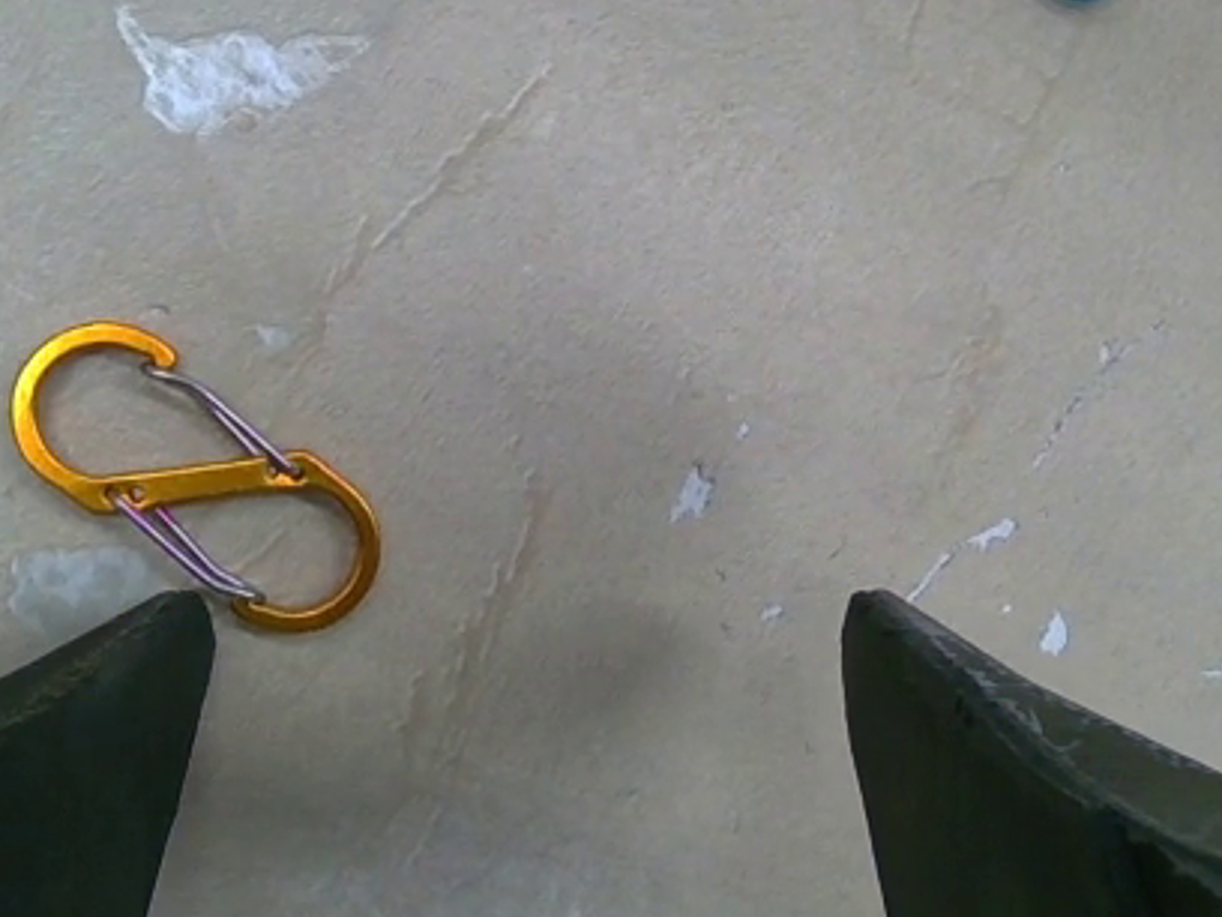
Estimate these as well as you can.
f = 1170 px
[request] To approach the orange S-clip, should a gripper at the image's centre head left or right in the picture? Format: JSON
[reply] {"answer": "left"}
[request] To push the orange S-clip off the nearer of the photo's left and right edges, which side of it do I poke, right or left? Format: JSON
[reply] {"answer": "right"}
